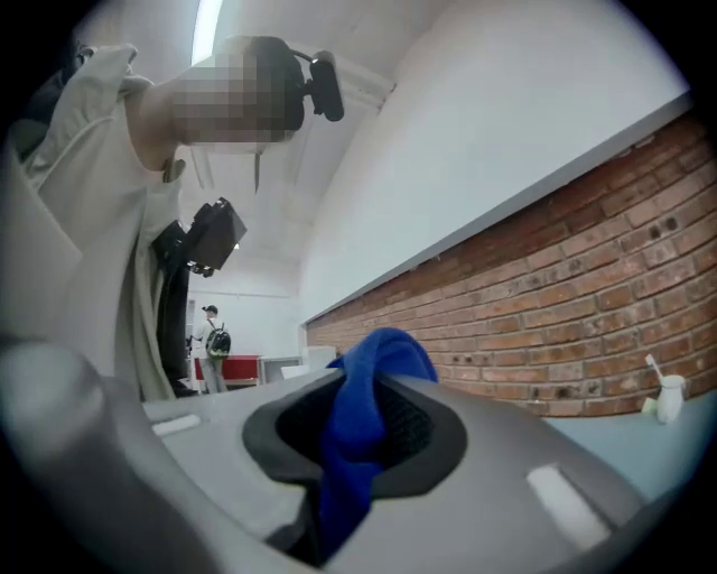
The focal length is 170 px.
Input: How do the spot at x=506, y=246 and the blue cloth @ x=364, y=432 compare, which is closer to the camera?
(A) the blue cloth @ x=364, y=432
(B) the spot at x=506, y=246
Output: (A) the blue cloth @ x=364, y=432
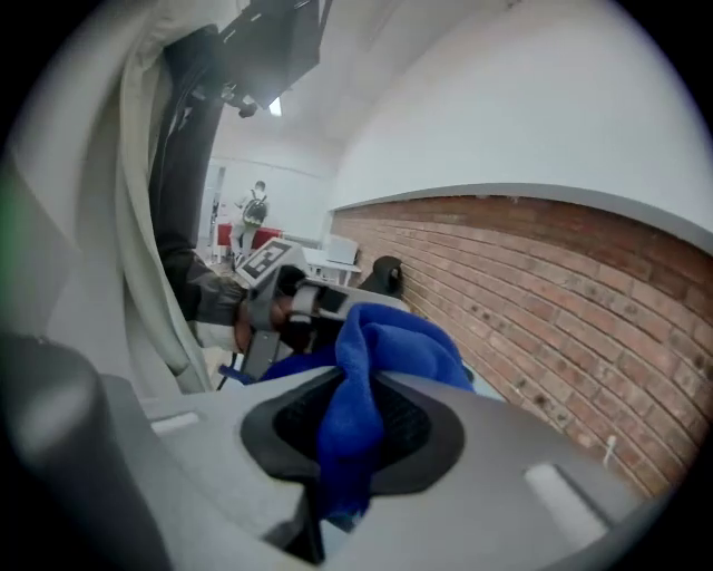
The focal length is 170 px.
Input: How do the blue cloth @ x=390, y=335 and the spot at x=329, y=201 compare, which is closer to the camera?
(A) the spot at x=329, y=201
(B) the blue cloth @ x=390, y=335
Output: (B) the blue cloth @ x=390, y=335
